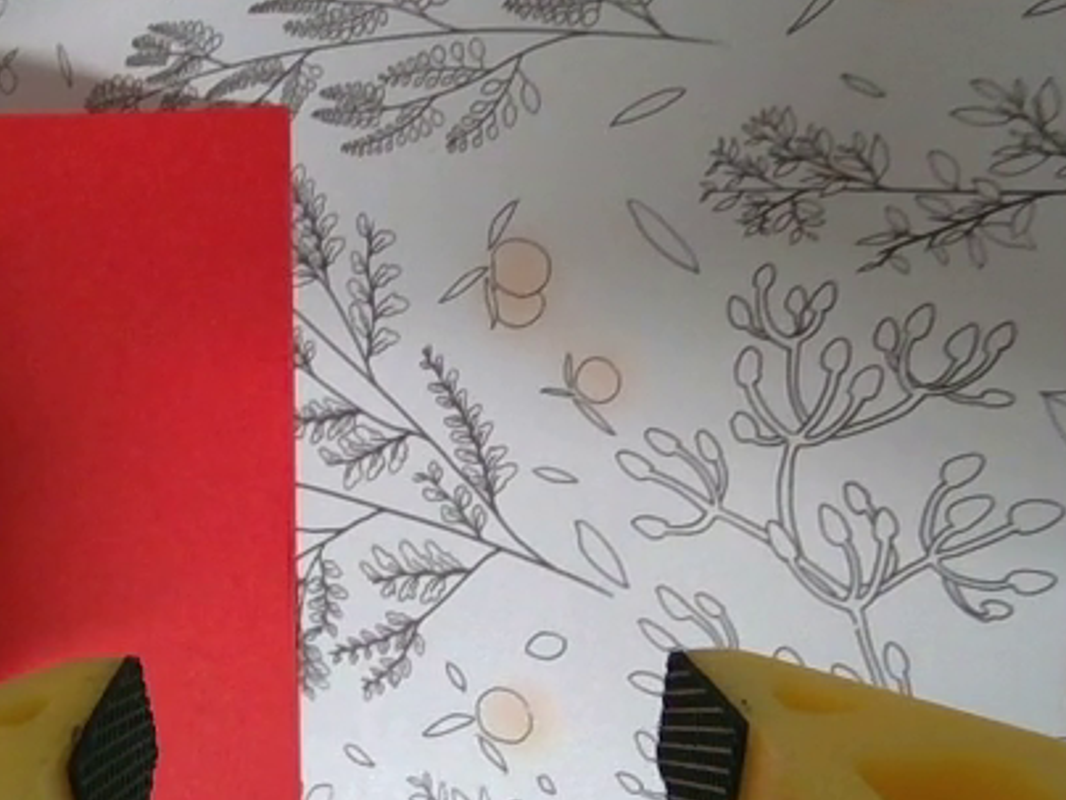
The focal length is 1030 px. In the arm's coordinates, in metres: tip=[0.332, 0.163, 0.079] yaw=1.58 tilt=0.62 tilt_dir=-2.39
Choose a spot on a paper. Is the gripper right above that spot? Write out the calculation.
Paper: at (59, 389)
Spot straight below the gripper: (598, 547)
Gap right in the picture ≈ -0.091 m
Gap up in the picture ≈ 0.023 m
Picture right, in the arm's axes = (cos(yaw), sin(yaw)) = (cos(1.58), sin(1.58)) = (-0.009, 1.000)
Picture up, in the arm's axes = (-sin(yaw), cos(yaw)) = (-1.000, -0.009)
Move = gap right × picture right + gap up × picture up = -0.091 × (-0.009, 1.000) + 0.023 × (-1.000, -0.009) = (-0.022, -0.091) m
New position = tip + move = (0.332, 0.163) + (-0.022, -0.091) = (0.310, 0.072) m
Distance to move = √((-0.022)² + (-0.091)²) = 0.094 m
Lined up (within 0.02 m)? 0.094 ≥ 0.02, so no
